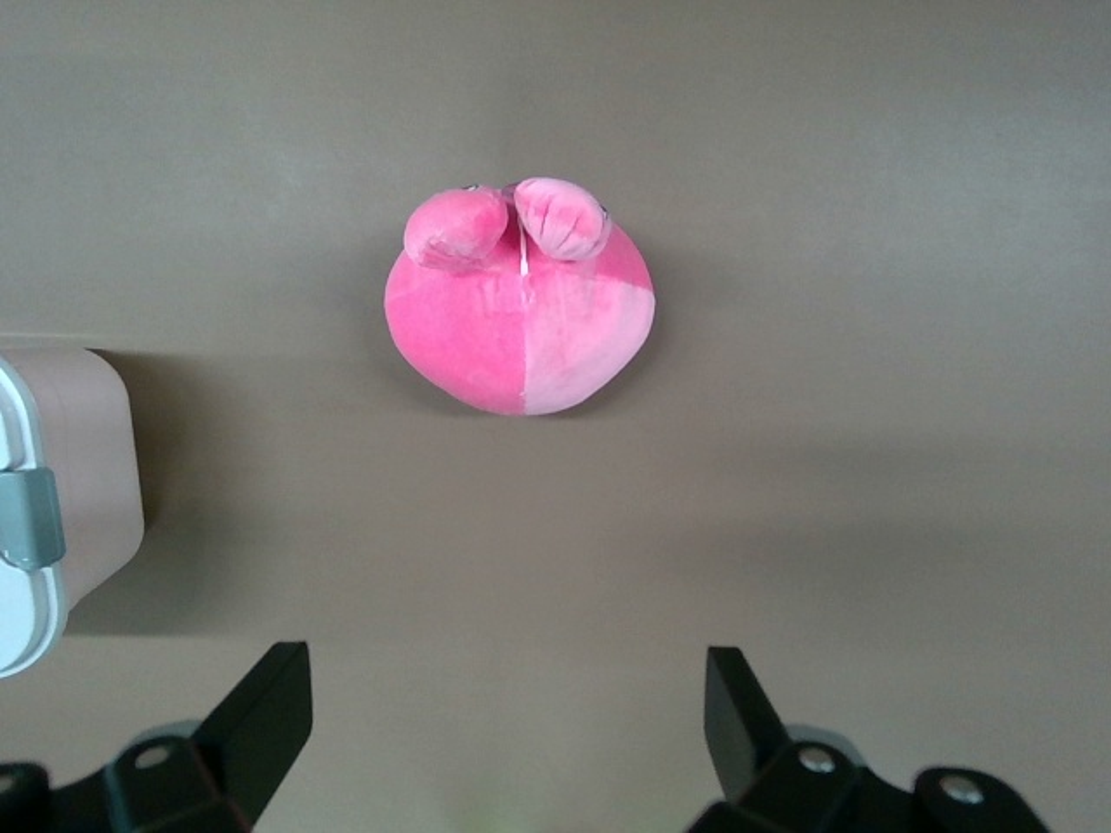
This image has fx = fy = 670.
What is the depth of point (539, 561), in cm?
58.8
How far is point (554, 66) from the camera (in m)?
0.505
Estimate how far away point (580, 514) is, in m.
0.578
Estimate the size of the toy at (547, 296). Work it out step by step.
True span ≈ 18.0 cm
Edges: (386, 296), (653, 296)
Span in pixels = 653 - 386 = 267 px
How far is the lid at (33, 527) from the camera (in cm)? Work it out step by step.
True span ≈ 17.5 cm
Edges: (33, 401), (33, 662)
Span in pixels = 662 - 401 = 261 px
Distance from the camera = focal length × true span / span in pixels = 670 × 17.5 / 261 = 44.9 cm
